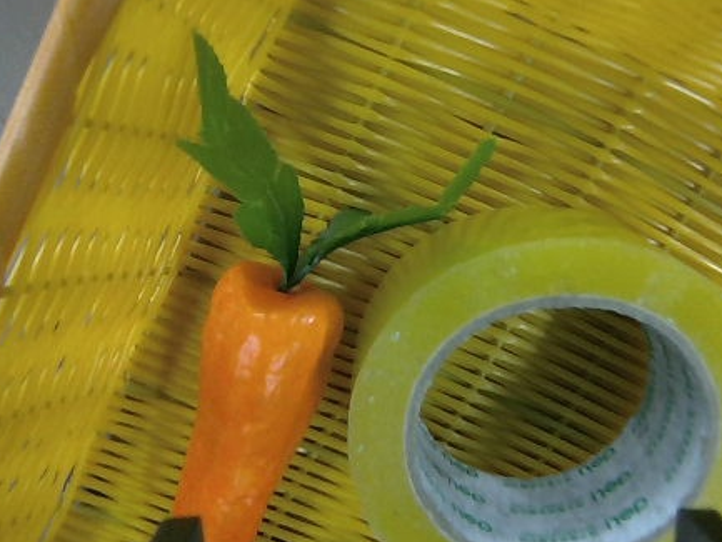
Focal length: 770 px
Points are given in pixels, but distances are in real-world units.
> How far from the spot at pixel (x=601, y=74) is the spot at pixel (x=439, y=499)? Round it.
Estimated: 5 inches.
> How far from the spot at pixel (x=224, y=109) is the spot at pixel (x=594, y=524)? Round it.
Estimated: 6 inches.
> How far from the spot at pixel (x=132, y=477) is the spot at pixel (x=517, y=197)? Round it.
Estimated: 6 inches.
